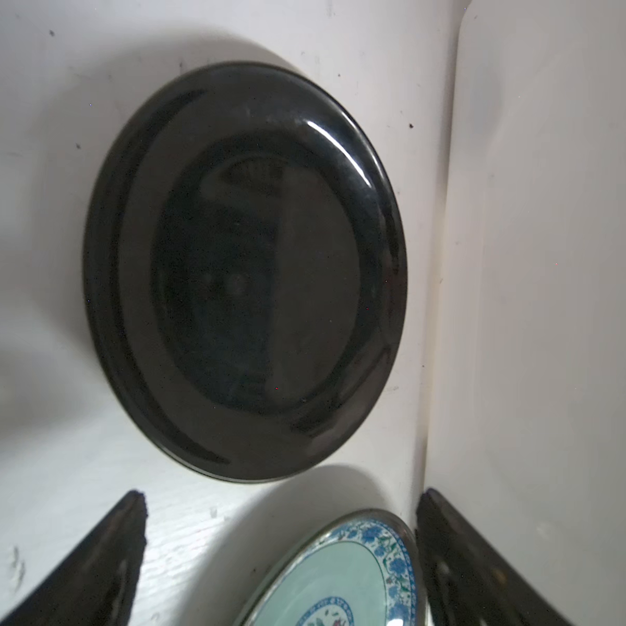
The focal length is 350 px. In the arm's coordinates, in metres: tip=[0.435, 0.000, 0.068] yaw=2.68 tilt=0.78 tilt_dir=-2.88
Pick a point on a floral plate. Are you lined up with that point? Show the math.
Floral plate: pixel (350, 579)
Spot straight below the gripper: (215, 464)
Gap right in the image ≈ 0.089 m
Gap up in the image ≈ -0.084 m
Image right, in the arm's axes = (cos(yaw), sin(yaw)) = (cos(2.68), sin(2.68)) = (-0.895, 0.445)
Image up, in the arm's axes = (-sin(yaw), cos(yaw)) = (-0.445, -0.895)
Move = gap right × image right + gap up × image up = 0.089 × (-0.895, 0.445) + (-0.084) × (-0.445, -0.895) = (-0.042, 0.115) m
New position = tip + move = (0.435, 0.000) + (-0.042, 0.115) = (0.393, 0.115) m
Length of the move = √((-0.042)² + 0.115²) = 0.122 m
Lined up (within 0.02 m)? 0.122 ≥ 0.02, so no
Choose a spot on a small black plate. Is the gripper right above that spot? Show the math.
Small black plate: pixel (245, 257)
Spot straight below the gripper: (215, 464)
Gap right in the image ≈ 0.016 m
Gap up in the image ≈ 0.069 m
Image right, in the arm's axes = (cos(yaw), sin(yaw)) = (cos(2.68), sin(2.68)) = (-0.895, 0.445)
Image up, in the arm's axes = (-sin(yaw), cos(yaw)) = (-0.445, -0.895)
Move = gap right × image right + gap up × image up = 0.016 × (-0.895, 0.445) + 0.069 × (-0.445, -0.895) = (-0.045, -0.055) m
New position = tip + move = (0.435, 0.000) + (-0.045, -0.055) = (0.390, -0.055) m
Length of the move = √((-0.045)² + (-0.055)²) = 0.071 m
Lined up (within 0.02 m)? 0.071 ≥ 0.02, so no
